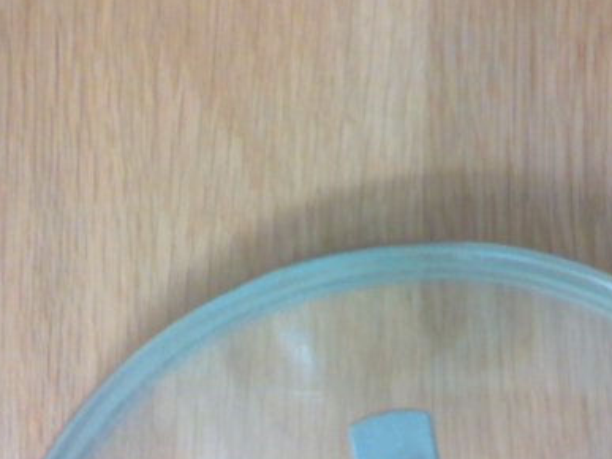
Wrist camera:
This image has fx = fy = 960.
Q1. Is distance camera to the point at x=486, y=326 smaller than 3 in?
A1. Nope

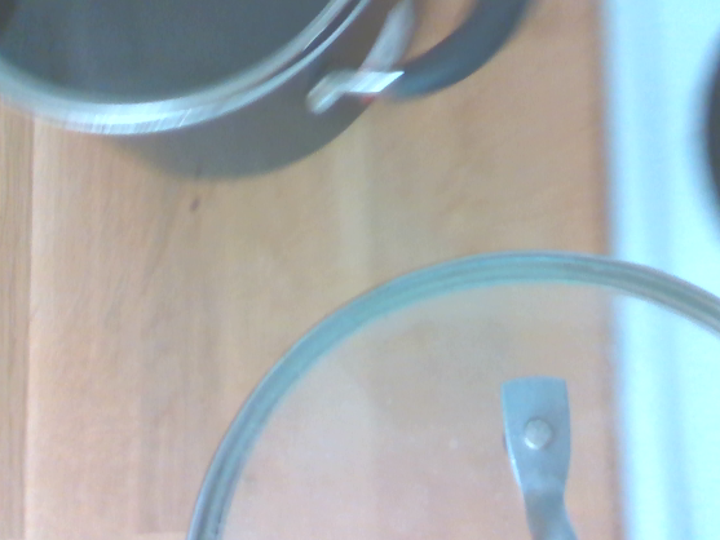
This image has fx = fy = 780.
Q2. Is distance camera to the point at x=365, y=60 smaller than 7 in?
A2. Nope

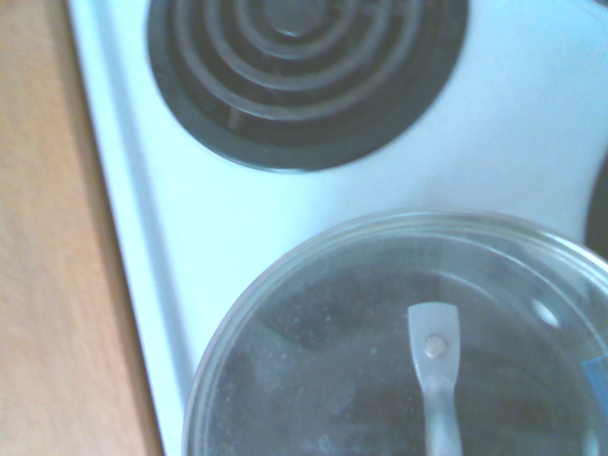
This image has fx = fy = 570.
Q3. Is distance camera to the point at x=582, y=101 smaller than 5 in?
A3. Nope

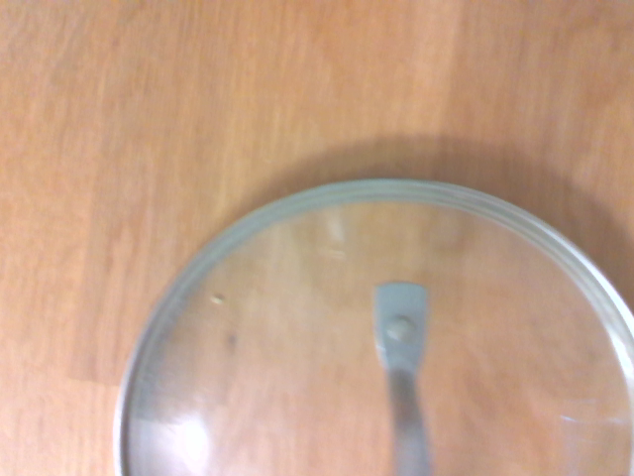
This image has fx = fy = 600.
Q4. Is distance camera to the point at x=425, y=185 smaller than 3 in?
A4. Nope

